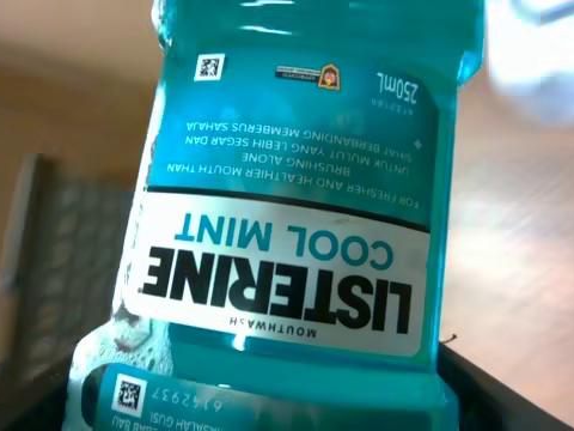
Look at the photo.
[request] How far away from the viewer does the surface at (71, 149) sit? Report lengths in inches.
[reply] roughly 30.7in
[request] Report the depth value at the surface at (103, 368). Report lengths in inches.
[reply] roughly 2.7in
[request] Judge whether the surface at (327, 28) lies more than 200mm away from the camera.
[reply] no
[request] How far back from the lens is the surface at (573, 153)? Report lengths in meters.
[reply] roughly 0.216m
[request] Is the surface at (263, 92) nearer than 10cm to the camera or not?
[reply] yes
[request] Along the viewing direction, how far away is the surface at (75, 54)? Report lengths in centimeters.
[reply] roughly 70.6cm
